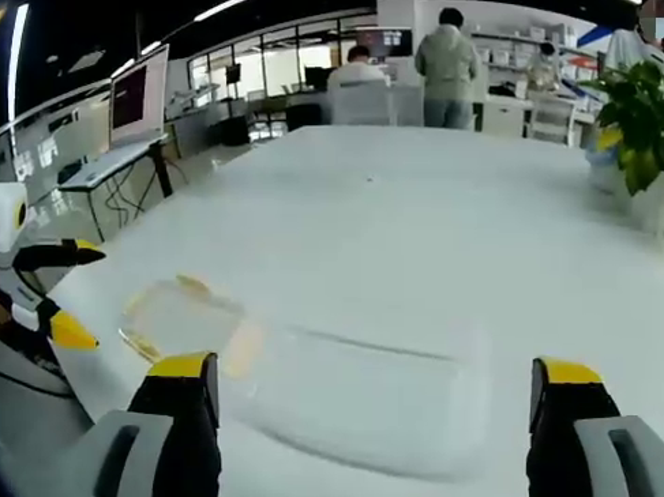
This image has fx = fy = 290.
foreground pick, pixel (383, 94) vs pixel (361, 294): pixel (361, 294)
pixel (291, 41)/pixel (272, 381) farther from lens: pixel (291, 41)
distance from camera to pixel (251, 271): 36.1 cm
